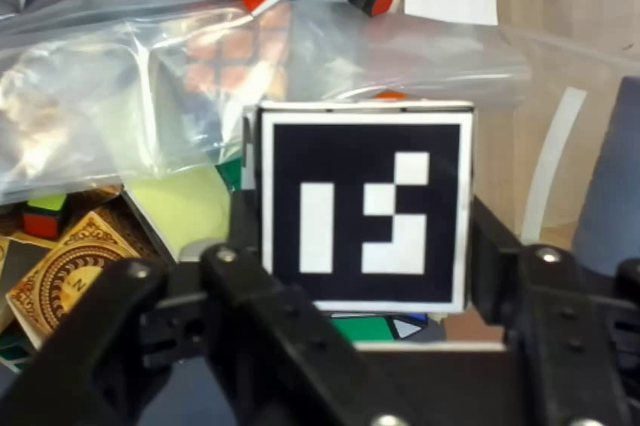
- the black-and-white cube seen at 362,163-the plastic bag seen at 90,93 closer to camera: the black-and-white cube
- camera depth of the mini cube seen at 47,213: 25.8 cm
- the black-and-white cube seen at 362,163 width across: 5.5 cm
